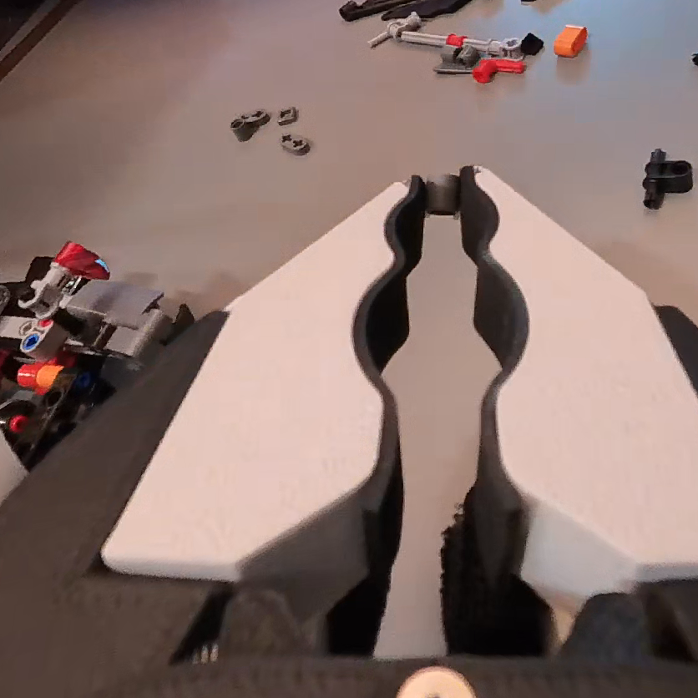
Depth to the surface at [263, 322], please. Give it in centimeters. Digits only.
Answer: 9.5
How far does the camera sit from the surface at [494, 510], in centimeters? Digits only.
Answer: 7.4
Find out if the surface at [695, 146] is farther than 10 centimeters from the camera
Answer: Yes.
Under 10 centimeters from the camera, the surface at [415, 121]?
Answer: No.
